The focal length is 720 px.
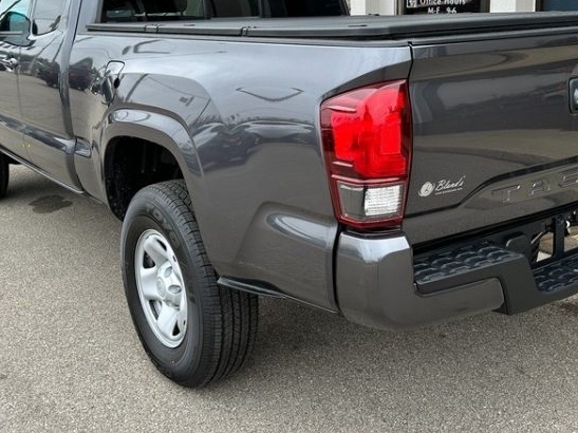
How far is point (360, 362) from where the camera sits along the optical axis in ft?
10.7

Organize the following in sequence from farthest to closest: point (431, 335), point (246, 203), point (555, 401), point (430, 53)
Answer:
point (431, 335)
point (555, 401)
point (246, 203)
point (430, 53)

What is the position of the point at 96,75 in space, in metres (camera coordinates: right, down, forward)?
(-0.89, -0.66, 3.35)

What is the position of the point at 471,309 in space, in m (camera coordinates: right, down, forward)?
(0.58, 0.29, 2.29)

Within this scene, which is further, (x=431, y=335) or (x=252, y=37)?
(x=431, y=335)

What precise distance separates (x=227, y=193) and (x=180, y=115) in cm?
40

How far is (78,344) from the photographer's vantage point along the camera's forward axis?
3.50 metres

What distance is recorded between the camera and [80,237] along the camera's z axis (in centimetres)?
502

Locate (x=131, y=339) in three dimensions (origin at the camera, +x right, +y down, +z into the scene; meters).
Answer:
(-0.75, 0.58, 3.55)

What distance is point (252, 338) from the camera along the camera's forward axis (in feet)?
9.62

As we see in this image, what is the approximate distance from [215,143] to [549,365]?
178 cm

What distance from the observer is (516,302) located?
2377 millimetres

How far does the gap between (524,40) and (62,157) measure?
2555 mm

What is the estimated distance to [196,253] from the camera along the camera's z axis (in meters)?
2.76

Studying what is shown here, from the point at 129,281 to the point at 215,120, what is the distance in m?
1.05

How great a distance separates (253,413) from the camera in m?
2.92

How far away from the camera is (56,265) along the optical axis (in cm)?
452

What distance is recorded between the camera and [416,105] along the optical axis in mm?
2091

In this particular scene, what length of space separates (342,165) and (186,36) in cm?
110

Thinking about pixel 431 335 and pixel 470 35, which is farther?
pixel 431 335

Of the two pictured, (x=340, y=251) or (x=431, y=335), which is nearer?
(x=340, y=251)

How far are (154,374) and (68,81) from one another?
60.1 inches

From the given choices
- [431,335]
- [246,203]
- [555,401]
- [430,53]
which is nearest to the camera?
[430,53]
